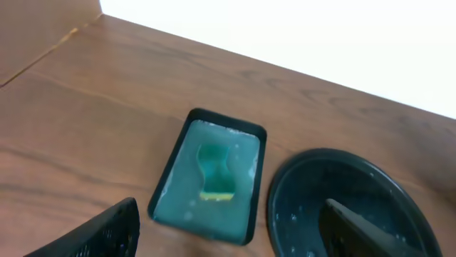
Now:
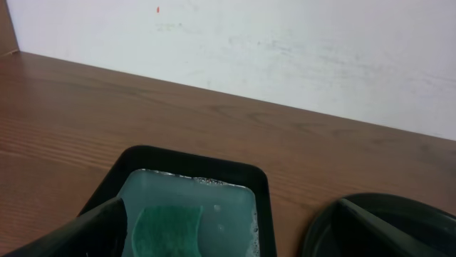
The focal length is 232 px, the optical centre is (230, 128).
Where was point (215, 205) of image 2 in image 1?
[236, 144]
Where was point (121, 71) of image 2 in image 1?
[176, 35]
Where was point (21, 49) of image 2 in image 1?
[104, 12]
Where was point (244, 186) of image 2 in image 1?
[254, 135]
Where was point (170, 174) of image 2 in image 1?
[214, 124]
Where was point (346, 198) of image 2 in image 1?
[315, 150]
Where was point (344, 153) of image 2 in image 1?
[331, 118]
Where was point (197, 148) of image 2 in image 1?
[229, 107]
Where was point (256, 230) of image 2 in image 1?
[256, 160]
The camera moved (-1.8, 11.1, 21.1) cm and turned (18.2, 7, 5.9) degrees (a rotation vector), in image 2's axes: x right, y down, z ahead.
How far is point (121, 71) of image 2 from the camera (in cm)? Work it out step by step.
In image 1: (176, 35)
Lens distortion: small
Without the rotation = (176, 35) rotated by (-18.2, -7, -5.9) degrees = (144, 118)
Disparity in y = 118 − 71 = 47 px
Pixels from centre = 118 − 128 = -10 px
Depth = (focal length × move down − pixels from centre × move ahead) / disparity = (232 × 11.1 − (-10) × 21.1) / 47 = (2575.2 − (-211)) / 47 = 2786.2 / 47 = 59.3 cm
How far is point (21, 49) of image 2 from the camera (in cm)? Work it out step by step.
In image 1: (104, 12)
Lens distortion: small
Without the rotation = (104, 12) rotated by (-18.2, -7, -5.9) degrees = (71, 103)
Disparity in y = 103 − 49 = 54 px
Pixels from centre = 103 − 128 = -25 px
Depth = (focal length × move down − pixels from centre × move ahead) / disparity = (232 × 11.1 − (-25) × 21.1) / 54 = (2575.2 − (-527.5)) / 54 = 3102.7 / 54 = 57.5 cm
